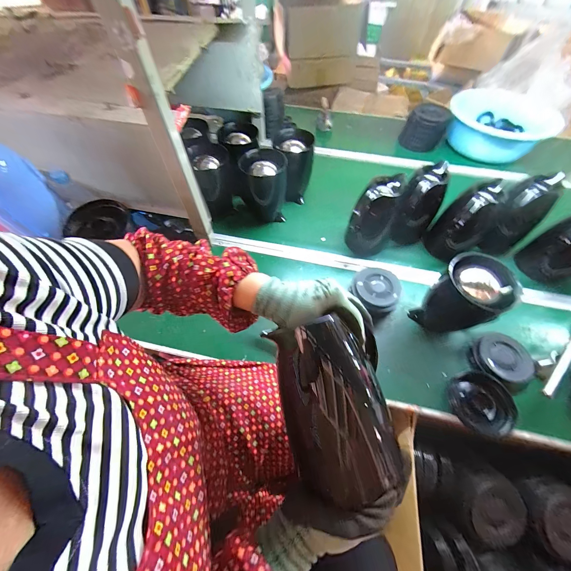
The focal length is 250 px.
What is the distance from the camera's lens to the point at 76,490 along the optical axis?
18.2 cm

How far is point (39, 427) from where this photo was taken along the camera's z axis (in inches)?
6.97

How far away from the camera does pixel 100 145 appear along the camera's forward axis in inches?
23.15

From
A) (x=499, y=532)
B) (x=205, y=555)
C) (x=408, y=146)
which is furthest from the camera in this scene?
(x=408, y=146)

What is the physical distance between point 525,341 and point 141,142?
1.026 m

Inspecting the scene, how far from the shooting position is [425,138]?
1035 millimetres

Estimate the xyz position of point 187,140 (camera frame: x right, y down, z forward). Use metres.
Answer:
(-0.287, -0.426, 0.735)

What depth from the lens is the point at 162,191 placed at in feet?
2.185

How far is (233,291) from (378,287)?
0.417 metres

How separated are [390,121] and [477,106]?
374mm

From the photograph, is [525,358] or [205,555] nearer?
[205,555]

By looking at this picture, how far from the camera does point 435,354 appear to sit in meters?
0.593

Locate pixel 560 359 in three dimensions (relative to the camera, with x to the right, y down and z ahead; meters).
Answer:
(0.588, 0.159, 0.536)

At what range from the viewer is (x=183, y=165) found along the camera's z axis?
578mm

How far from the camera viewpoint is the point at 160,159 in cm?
55.7

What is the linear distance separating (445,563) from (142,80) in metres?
0.990

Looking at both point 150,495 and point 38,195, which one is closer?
point 150,495

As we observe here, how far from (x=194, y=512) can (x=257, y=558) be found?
0.075 m

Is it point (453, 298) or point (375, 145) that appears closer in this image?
point (453, 298)

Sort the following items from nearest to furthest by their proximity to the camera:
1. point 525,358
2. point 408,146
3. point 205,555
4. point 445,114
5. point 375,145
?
point 205,555 < point 525,358 < point 445,114 < point 408,146 < point 375,145

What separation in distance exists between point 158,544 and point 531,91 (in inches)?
79.57

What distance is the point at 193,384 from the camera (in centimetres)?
43.9

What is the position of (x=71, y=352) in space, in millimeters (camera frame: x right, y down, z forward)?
(-177, 56, 208)
